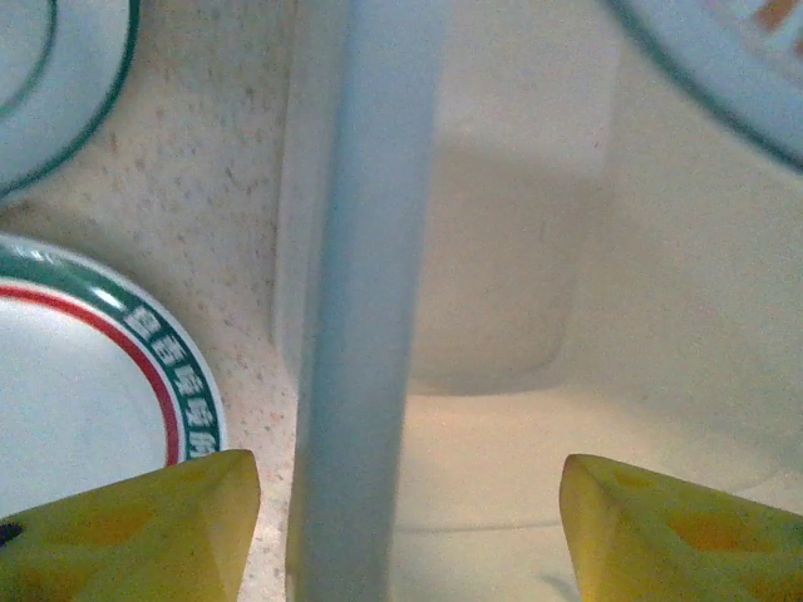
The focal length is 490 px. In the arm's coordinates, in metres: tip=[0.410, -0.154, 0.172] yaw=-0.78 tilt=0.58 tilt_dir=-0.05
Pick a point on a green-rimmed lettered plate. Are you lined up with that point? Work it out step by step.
Green-rimmed lettered plate: pixel (75, 389)
Spot straight below the gripper: (266, 342)
Error right in the image ≈ -0.080 m
Error up in the image ≈ -0.014 m
Image right, in the arm's axes = (cos(yaw), sin(yaw)) = (cos(-0.78), sin(-0.78)) = (0.711, -0.703)
Image up, in the arm's axes = (-sin(yaw), cos(yaw)) = (0.703, 0.711)
Move = error right · image right + error up · image up = -0.080 · (0.711, -0.703) + (-0.014) · (0.703, 0.711) = (-0.067, 0.046) m
Goal = tip + move = (0.410, -0.154) + (-0.067, 0.046) = (0.343, -0.108) m
Distance to move = √((-0.067)² + 0.046²) = 0.081 m
Lined up (within 0.02 m)? 0.081 ≥ 0.02, so no
